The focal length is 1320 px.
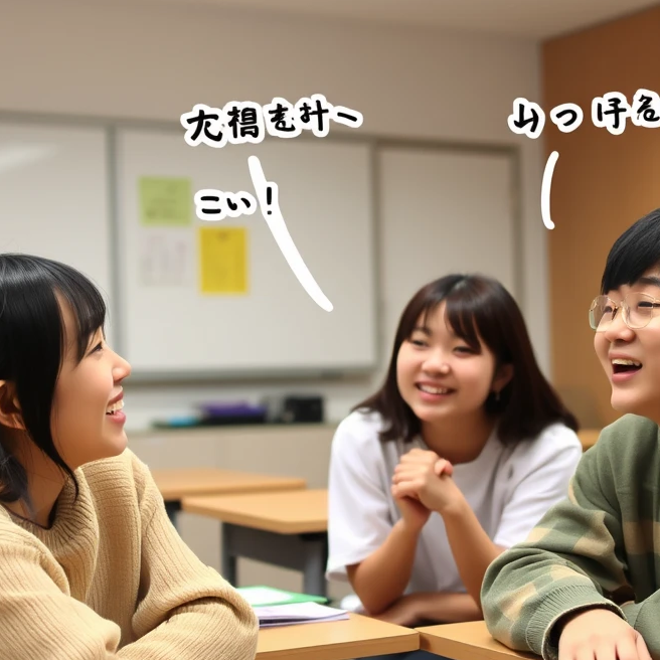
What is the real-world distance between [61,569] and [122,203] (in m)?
4.47

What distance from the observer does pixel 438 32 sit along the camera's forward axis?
6.46 m

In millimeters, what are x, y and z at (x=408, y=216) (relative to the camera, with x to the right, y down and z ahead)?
(379, -542, 6348)

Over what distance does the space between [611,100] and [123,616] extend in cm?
524

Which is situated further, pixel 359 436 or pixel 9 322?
pixel 359 436

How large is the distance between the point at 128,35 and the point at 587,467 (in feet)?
14.2

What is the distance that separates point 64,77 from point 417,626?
3761 mm

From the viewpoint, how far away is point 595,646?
1.52m

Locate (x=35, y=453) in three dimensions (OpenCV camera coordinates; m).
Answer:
(-0.32, 0.13, 1.43)

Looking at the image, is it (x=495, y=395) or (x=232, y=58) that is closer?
(x=495, y=395)

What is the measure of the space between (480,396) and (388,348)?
11.9ft

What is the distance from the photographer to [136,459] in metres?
1.70

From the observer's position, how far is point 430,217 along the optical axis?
21.0ft

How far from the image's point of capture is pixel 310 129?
6.11 meters

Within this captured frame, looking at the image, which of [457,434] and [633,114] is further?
[633,114]

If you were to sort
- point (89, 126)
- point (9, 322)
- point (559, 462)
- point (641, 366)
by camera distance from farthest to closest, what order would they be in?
point (89, 126)
point (559, 462)
point (641, 366)
point (9, 322)

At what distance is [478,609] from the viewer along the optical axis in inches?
95.2

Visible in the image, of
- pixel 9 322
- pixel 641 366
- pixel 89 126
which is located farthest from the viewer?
pixel 89 126

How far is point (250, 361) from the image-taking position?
592 centimetres

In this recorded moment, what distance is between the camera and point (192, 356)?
5.79 metres

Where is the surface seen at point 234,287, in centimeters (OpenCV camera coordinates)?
(-42, -19, 590)

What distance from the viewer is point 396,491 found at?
2.34m

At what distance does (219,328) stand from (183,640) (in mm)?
4392
